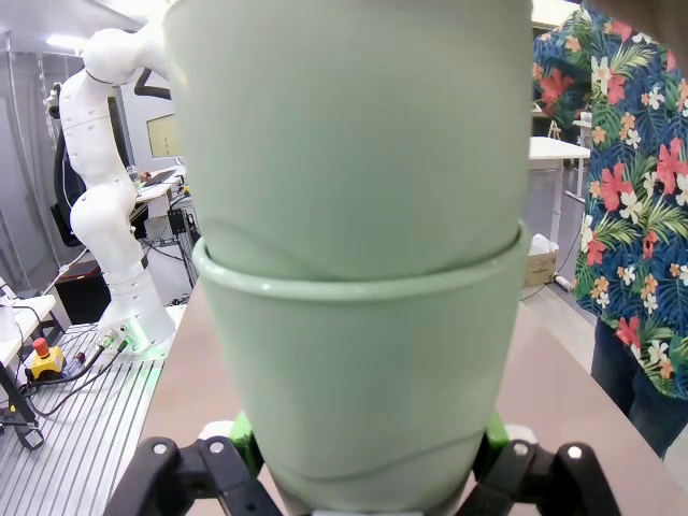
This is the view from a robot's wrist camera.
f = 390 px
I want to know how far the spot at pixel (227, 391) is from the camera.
Estimated at 508 millimeters.

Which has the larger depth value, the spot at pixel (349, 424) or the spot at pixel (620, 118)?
The spot at pixel (620, 118) is more distant.

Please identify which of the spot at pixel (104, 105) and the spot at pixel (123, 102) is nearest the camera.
The spot at pixel (104, 105), it seems.

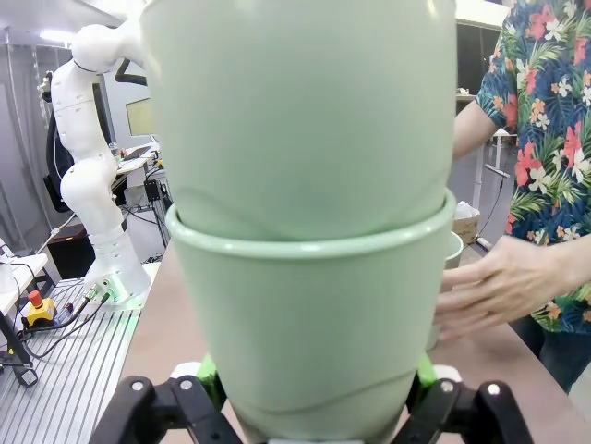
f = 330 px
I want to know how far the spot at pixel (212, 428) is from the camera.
Estimated at 79 millimeters.

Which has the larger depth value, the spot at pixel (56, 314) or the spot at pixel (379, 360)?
The spot at pixel (56, 314) is more distant.

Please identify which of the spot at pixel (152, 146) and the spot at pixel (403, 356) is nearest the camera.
The spot at pixel (403, 356), it seems.

